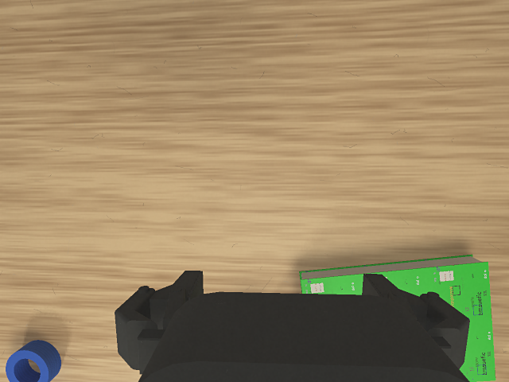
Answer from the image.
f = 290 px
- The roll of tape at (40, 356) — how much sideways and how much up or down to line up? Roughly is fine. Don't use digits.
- Left: twenty-six centimetres; down: sixteen centimetres
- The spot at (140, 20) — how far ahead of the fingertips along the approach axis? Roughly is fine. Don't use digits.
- Seventeen centimetres
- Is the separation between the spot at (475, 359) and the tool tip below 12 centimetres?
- No
